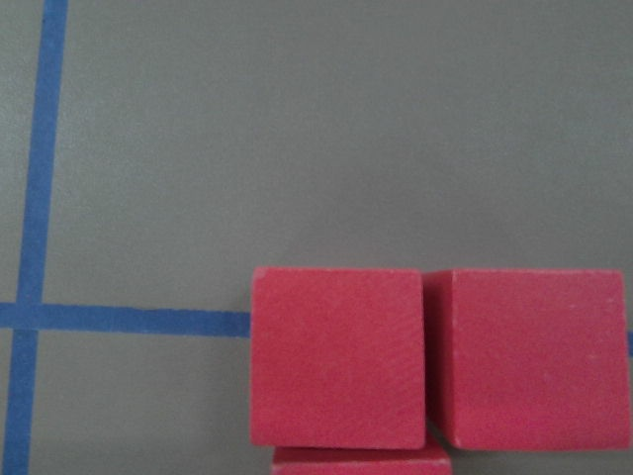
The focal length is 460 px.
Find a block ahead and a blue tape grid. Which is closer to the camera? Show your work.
Block ahead: pixel (429, 460), depth ≈ 12.7 cm
Blue tape grid: pixel (30, 316), depth ≈ 18.0 cm
Comparison: 12.7 < 18.0
Closer: block ahead
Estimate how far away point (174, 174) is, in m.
0.186
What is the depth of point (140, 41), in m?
0.190
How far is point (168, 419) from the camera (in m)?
0.177
